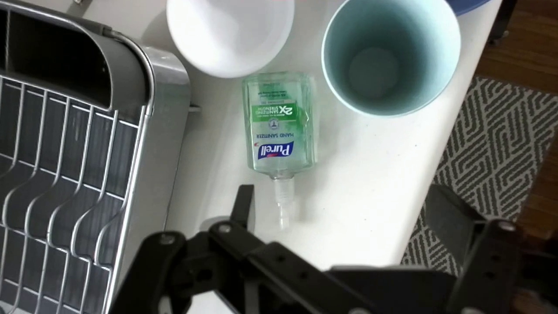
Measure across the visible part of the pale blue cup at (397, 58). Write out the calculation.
Physical size ≈ 8.7 cm
Endpoints: (321, 58), (458, 58)
Size in pixels = 458 − 321 = 137 px
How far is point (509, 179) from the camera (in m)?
1.182
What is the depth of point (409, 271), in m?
0.096
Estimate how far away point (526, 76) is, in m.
1.120
